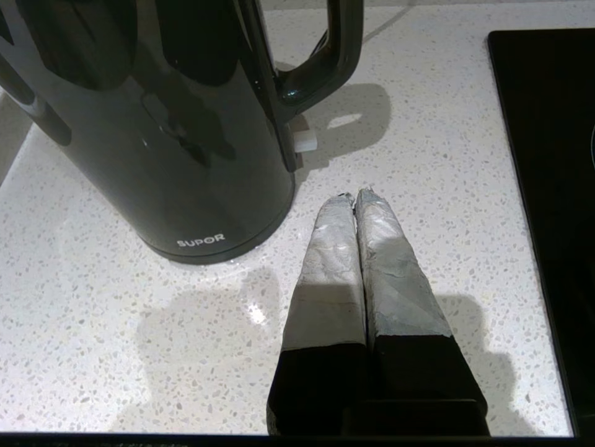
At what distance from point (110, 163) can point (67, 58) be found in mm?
66

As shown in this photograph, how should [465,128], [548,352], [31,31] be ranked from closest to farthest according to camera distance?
[31,31] → [548,352] → [465,128]

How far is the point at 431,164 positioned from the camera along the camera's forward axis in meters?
0.348

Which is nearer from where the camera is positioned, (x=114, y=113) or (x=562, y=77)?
(x=114, y=113)

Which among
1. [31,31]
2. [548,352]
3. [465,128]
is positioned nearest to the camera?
[31,31]

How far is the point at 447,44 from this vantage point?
42.4 centimetres

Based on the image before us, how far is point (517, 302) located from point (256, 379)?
193 millimetres

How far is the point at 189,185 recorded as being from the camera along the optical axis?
24.1 centimetres

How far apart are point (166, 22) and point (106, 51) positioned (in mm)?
26

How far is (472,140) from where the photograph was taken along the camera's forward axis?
14.02 inches

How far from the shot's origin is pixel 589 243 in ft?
0.956

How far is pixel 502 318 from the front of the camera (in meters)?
0.276

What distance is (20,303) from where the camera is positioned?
32.3cm

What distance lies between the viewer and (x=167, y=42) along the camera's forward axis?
0.557ft

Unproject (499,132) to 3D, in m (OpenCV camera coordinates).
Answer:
(0.184, -0.083, 0.357)

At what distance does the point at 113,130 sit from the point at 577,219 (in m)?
0.327

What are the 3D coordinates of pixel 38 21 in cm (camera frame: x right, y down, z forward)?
(-9.3, -7.3, 14.9)

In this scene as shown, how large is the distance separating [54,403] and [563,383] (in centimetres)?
34.2

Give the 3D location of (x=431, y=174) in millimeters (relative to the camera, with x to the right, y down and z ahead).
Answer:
(116, -43, 342)

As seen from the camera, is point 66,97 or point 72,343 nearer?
point 66,97

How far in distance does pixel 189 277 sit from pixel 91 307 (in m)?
0.078

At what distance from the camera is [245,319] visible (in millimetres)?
297
